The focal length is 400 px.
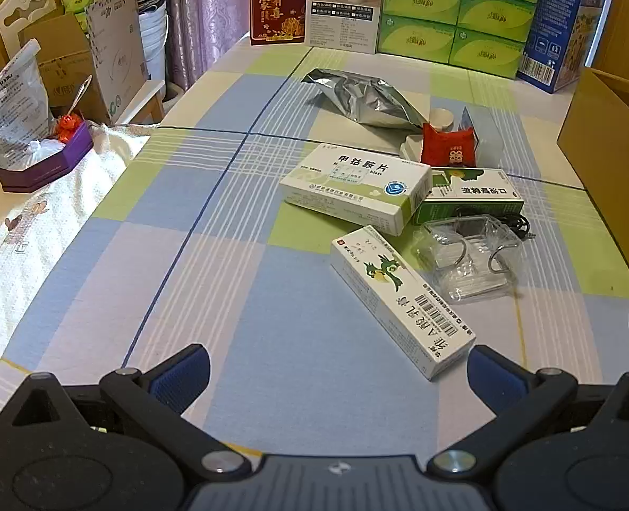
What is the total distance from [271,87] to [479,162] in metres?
0.322

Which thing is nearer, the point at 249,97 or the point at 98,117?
the point at 249,97

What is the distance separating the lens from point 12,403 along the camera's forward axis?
2.72 inches

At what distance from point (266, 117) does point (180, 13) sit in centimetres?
133.9

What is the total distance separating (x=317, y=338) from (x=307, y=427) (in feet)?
0.222

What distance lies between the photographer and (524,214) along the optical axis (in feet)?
1.252

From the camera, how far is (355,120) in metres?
0.484

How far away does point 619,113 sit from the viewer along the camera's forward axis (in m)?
0.329

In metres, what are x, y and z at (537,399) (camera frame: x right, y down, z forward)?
(0.050, 0.033, 0.075)

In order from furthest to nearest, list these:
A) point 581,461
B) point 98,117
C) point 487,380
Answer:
point 98,117
point 487,380
point 581,461

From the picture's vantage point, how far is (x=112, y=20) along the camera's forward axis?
97.3 centimetres

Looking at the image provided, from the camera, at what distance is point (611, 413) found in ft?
0.204

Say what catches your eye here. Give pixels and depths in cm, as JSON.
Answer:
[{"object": "long white box", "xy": [400, 299], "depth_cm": 27.3}]

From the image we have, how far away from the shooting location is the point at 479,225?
32.9 centimetres

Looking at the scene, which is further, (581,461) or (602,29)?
(602,29)

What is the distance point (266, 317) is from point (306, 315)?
3.0 cm

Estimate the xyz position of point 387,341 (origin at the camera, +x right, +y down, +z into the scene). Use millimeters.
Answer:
(52, 62, 280)

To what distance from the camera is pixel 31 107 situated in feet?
2.758
